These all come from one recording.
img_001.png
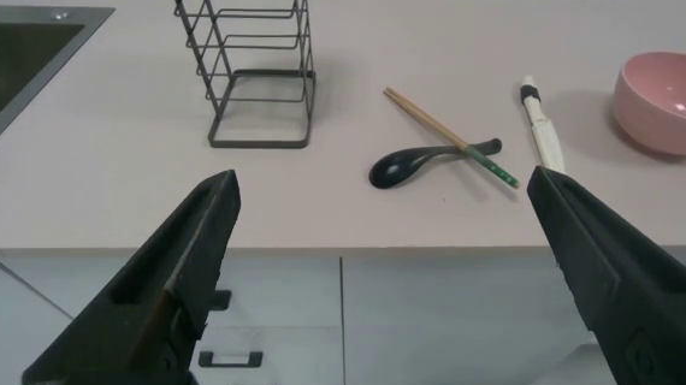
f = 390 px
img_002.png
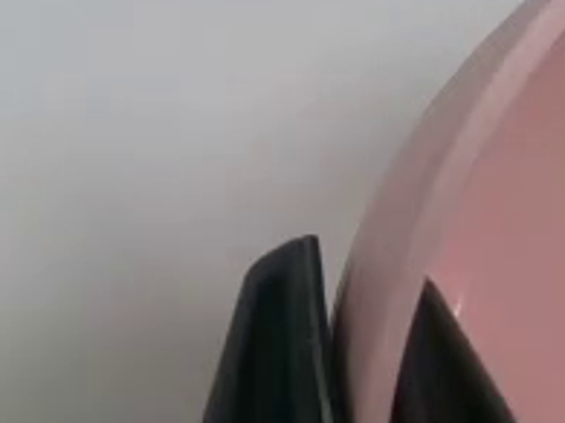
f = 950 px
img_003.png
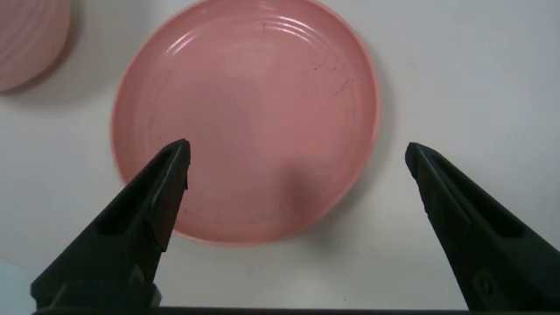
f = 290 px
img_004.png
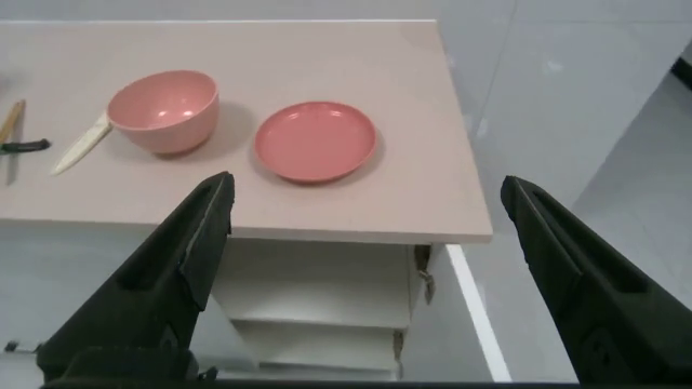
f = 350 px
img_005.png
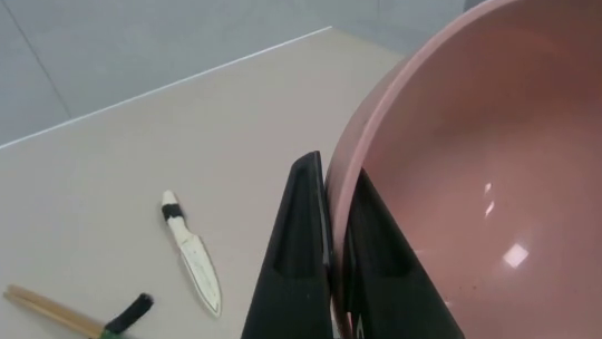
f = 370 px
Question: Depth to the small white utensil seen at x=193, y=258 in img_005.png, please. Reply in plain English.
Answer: 40.8 cm from the camera.

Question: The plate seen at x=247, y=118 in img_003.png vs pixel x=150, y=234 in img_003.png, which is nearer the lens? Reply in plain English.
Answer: Pixel x=150, y=234 in img_003.png is nearer.

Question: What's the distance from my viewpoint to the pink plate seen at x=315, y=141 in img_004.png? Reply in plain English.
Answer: I'd say 52.8 cm.

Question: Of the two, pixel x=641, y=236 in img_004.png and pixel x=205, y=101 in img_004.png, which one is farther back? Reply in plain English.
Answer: Pixel x=641, y=236 in img_004.png is further.

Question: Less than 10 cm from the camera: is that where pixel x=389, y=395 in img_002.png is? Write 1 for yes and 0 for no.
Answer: 1

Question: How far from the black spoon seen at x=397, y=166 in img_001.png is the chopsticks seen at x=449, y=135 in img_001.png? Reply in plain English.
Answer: Looks like 8.9 cm.

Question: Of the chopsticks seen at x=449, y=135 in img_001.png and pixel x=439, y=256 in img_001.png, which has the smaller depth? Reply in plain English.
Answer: Pixel x=439, y=256 in img_001.png is nearer.

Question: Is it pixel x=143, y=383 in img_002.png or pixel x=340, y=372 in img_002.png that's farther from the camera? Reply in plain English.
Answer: Pixel x=143, y=383 in img_002.png, by depth.

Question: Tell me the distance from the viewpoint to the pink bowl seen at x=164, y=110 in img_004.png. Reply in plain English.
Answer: Its depth is about 54.7 cm.

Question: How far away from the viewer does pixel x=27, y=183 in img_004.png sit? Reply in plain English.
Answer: I'd estimate 47.7 cm.

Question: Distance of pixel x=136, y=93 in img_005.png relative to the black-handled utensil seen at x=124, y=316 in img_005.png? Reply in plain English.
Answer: That's roughly 48.9 cm.

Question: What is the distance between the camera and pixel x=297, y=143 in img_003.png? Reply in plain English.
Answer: 20.8 cm.

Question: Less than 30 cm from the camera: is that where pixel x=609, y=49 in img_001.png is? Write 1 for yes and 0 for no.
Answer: 0

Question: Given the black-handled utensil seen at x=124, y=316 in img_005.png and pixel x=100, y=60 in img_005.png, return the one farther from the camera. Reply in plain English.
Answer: Pixel x=100, y=60 in img_005.png is further.

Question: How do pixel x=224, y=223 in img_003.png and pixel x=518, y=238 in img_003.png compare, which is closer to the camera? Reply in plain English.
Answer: The nearer one is pixel x=518, y=238 in img_003.png.

